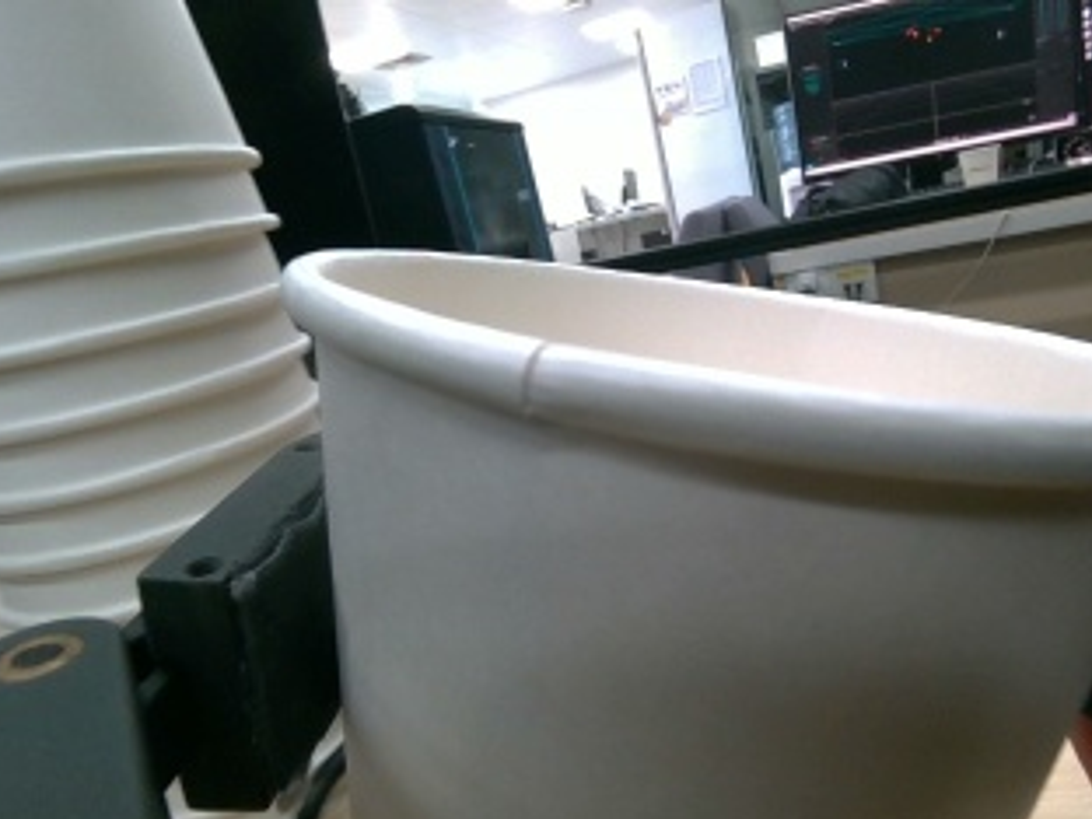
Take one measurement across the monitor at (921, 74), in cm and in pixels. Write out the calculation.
Actual span: about 63.9 cm
Edges: (792, 96), (1089, 47)
Apparent span = sqrt((1089 - 792)^2 + (96 - 47)^2) = 301 px
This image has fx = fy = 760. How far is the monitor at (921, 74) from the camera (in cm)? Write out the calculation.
Distance = focal length * actual span / apparent span = 760 * 63.9 / 301 = 161.3 cm
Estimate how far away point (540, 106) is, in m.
4.530
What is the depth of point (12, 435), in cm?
15.3
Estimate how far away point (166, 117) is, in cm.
16.2
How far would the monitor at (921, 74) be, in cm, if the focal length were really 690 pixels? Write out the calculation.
Distance = focal length * actual span / apparent span = 690 * 63.9 / 301 = 146.5 cm
